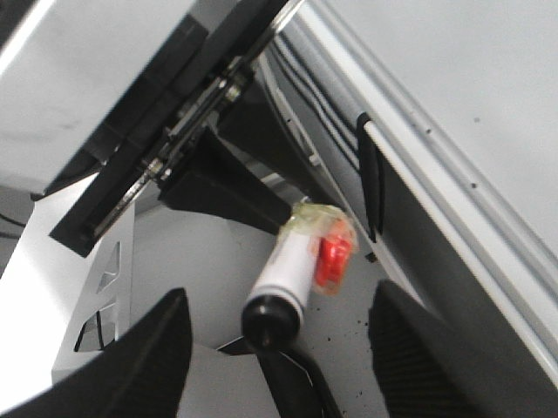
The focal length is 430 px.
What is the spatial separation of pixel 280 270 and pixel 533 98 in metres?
0.131

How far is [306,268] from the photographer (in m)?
0.132

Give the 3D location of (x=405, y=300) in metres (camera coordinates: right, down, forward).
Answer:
(0.029, 0.023, 0.099)

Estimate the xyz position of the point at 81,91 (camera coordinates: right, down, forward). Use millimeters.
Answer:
(-46, -25, 98)

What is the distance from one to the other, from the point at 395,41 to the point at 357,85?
111 millimetres

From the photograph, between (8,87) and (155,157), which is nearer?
(8,87)

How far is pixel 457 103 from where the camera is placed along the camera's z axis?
0.232m

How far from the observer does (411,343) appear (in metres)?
0.085

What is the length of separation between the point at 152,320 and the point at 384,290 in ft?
0.177

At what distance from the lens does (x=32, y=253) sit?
1.413ft

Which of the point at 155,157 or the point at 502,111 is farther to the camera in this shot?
the point at 502,111

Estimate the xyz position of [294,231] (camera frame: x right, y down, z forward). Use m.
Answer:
(0.004, 0.011, 0.152)

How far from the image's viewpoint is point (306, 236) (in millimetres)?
149

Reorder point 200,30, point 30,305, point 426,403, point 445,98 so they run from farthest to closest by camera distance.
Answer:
point 30,305 → point 445,98 → point 200,30 → point 426,403

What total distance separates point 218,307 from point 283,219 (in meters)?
1.049

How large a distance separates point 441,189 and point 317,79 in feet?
0.855

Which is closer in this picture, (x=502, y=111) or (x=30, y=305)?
(x=502, y=111)

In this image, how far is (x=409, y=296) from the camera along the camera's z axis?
0.330 ft

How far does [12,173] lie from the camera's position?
0.337ft

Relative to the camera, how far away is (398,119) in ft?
1.105

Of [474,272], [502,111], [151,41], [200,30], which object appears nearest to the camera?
[151,41]

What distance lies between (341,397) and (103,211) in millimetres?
931

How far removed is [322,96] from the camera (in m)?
0.527
